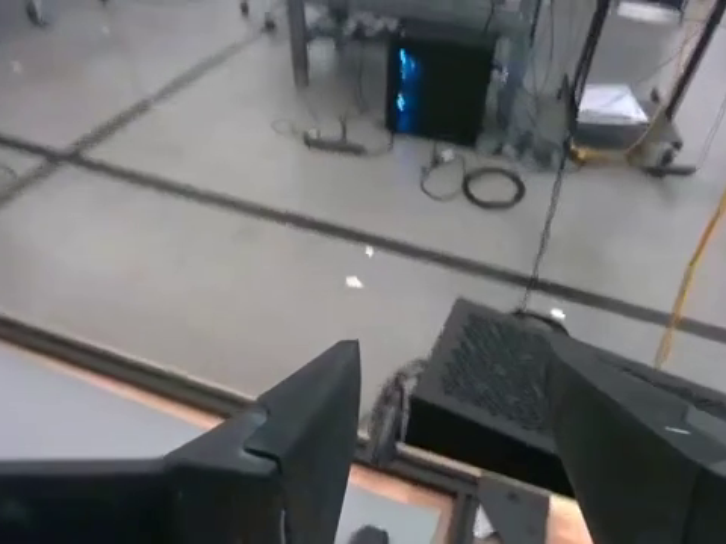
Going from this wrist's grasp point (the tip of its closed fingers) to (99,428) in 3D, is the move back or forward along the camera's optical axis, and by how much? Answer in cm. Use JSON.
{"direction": "forward", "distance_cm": 34.8}

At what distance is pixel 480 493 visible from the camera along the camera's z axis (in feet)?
1.287

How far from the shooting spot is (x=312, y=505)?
71 mm

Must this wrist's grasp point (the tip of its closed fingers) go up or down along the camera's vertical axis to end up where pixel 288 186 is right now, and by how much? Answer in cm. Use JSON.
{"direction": "up", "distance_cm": 38.4}

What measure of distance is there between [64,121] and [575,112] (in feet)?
8.046

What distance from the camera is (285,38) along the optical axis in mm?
3192

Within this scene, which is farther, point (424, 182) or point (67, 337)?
point (424, 182)

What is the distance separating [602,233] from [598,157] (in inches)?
22.86

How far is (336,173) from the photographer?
2.212 meters

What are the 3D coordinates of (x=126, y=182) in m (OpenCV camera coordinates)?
(-0.966, -0.370, 2.096)

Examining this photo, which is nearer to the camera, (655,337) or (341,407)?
(341,407)

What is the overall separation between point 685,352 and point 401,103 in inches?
62.52

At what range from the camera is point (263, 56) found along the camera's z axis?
118.34 inches

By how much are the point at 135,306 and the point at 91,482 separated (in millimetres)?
1762

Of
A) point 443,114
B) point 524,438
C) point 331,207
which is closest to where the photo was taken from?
point 524,438

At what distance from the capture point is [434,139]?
2421 millimetres

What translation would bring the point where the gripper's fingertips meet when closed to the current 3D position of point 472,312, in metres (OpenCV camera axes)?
(0.190, 0.057, 0.808)

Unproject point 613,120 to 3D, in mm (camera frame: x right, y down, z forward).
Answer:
(1253, -761, 2331)

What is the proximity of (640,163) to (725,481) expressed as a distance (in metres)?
2.760

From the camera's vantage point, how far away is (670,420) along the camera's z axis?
6.4cm

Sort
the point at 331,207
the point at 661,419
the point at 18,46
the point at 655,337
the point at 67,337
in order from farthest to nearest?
the point at 18,46 → the point at 331,207 → the point at 655,337 → the point at 67,337 → the point at 661,419

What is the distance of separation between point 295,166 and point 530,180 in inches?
42.88

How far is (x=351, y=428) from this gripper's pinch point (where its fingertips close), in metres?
0.029

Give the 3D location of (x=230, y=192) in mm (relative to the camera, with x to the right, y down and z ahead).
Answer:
(-542, -329, 2081)

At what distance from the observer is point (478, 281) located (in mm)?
1766

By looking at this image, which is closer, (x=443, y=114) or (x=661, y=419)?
(x=661, y=419)

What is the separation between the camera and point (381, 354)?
154.0cm
